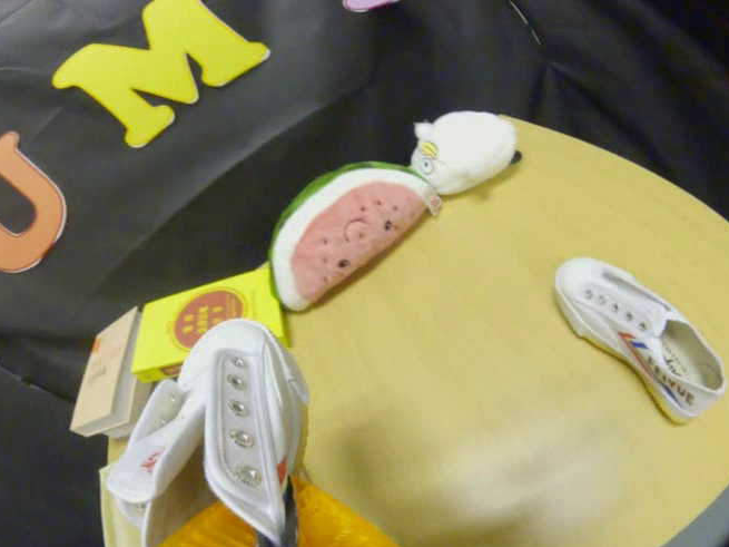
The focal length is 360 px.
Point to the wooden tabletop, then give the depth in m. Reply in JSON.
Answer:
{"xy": [480, 412], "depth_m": 0.341}

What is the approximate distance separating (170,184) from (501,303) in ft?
2.094

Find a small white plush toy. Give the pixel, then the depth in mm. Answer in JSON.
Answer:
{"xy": [468, 149], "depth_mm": 521}

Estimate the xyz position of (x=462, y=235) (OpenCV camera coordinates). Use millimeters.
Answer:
(155, -70, 548)

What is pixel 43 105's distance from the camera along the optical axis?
405 mm

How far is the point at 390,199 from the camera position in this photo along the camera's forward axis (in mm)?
532

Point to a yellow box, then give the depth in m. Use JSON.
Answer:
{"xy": [203, 320], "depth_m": 0.529}

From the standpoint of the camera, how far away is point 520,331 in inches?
15.35

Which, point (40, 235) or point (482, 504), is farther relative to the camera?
point (40, 235)

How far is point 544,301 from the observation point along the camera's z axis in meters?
0.403

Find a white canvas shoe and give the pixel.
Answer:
(223, 418)

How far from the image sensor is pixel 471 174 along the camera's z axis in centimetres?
53.7

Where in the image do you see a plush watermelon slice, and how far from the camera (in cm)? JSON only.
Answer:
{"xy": [346, 235], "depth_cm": 51.6}

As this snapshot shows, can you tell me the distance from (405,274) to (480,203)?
201mm

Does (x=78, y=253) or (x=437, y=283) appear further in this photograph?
(x=78, y=253)

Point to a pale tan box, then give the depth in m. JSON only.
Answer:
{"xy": [108, 373], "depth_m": 0.499}

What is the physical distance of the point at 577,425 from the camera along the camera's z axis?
278mm

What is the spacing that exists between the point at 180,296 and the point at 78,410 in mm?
344

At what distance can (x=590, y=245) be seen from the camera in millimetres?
422

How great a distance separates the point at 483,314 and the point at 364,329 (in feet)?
0.557

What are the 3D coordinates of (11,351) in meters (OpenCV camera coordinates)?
(-0.909, 0.201, 0.570)

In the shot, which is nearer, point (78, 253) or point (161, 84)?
point (161, 84)

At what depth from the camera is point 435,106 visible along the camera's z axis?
2.555 feet
